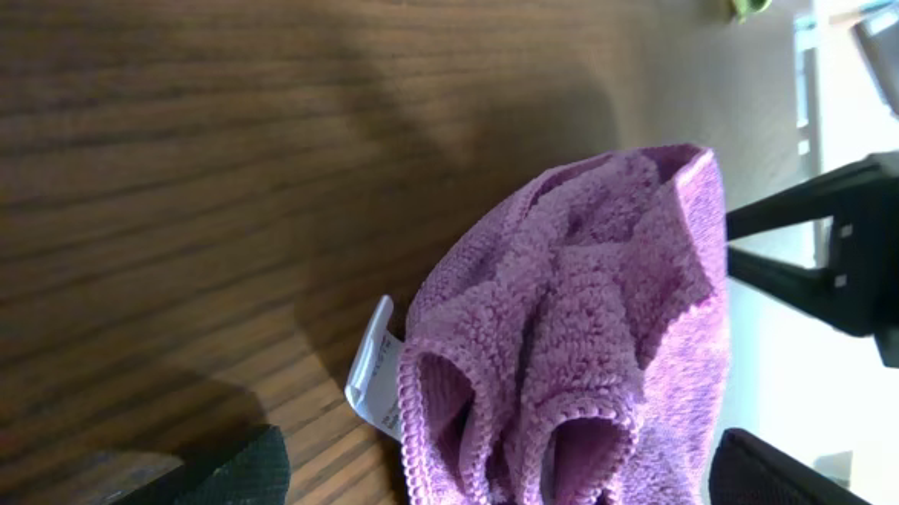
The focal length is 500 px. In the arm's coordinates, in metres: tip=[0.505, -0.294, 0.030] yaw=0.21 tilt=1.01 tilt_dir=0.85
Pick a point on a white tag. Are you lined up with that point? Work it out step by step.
White tag: pixel (372, 380)
Where the gripper would land, going straight down: (480, 450)
Error right in the image ≈ -0.001 m
Error up in the image ≈ 0.010 m
Image right, in the arm's axes = (cos(yaw), sin(yaw)) = (cos(0.21), sin(0.21)) = (0.978, 0.208)
Image up, in the arm's axes = (-sin(yaw), cos(yaw)) = (-0.208, 0.978)
Move = error right · image right + error up · image up = -0.001 · (0.978, 0.208) + 0.010 · (-0.208, 0.978) = (-0.003, 0.010) m
Target = tip + move = (0.505, -0.294) + (-0.003, 0.010) = (0.502, -0.284) m
Distance to move = √((-0.003)² + 0.010²) = 0.010 m
Lined up (within 0.02 m)? 0.010 < 0.02, so yes
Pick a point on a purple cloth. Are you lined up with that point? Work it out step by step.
Purple cloth: pixel (562, 364)
Where the gripper would land, going straight down: (480, 450)
Error right in the image ≈ 0.008 m
Error up in the image ≈ 0.017 m
Image right, in the arm's axes = (cos(yaw), sin(yaw)) = (cos(0.21), sin(0.21)) = (0.978, 0.208)
Image up, in the arm's axes = (-sin(yaw), cos(yaw)) = (-0.208, 0.978)
Move = error right · image right + error up · image up = 0.008 · (0.978, 0.208) + 0.017 · (-0.208, 0.978) = (0.004, 0.018) m
Target = tip + move = (0.505, -0.294) + (0.004, 0.018) = (0.509, -0.276) m
Distance to move = √(0.004² + 0.018²) = 0.018 m
Lined up (within 0.02 m)? 0.018 < 0.02, so yes
